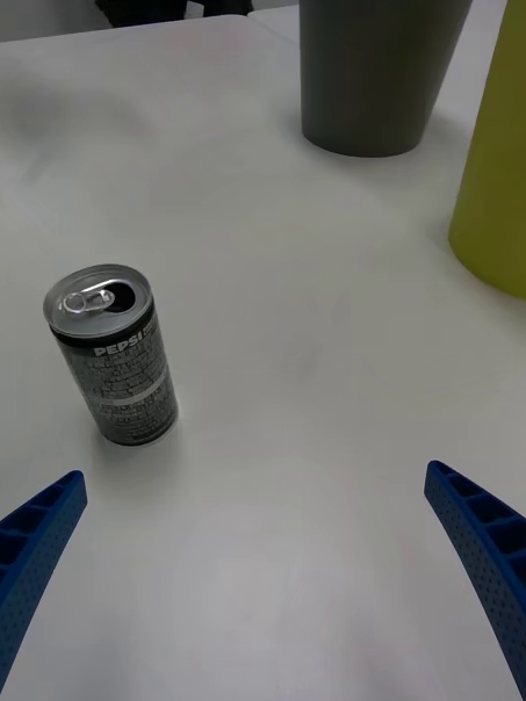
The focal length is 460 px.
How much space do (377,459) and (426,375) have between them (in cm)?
8.0

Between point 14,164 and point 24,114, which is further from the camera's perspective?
point 24,114

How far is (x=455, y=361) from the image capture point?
335 mm

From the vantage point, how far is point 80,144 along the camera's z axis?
550mm

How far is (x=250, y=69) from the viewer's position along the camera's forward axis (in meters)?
0.736

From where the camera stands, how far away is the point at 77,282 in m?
0.227

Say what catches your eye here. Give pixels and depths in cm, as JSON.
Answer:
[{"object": "can", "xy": [113, 358], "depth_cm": 21.7}]

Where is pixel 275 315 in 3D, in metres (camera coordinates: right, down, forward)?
(0.010, -0.028, 0.363)

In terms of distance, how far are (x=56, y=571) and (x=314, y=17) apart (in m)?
0.536

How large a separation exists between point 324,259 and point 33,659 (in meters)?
0.345

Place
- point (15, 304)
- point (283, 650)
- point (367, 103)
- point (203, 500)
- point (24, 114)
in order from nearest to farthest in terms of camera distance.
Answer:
point (283, 650)
point (203, 500)
point (15, 304)
point (367, 103)
point (24, 114)

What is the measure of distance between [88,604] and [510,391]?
0.957ft

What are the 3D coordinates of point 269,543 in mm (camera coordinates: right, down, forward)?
(4, 105, 246)

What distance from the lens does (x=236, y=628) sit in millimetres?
218

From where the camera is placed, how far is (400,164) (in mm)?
532

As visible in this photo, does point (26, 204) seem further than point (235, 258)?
Yes

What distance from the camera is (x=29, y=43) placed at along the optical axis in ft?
2.663

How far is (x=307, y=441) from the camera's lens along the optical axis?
289 mm
